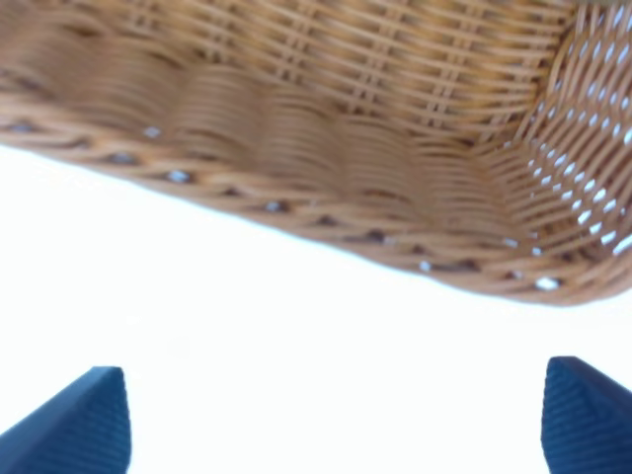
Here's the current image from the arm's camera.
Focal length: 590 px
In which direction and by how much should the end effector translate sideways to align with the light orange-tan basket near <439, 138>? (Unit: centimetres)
right: 4.4 centimetres
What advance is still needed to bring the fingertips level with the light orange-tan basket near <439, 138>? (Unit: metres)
0.125 metres
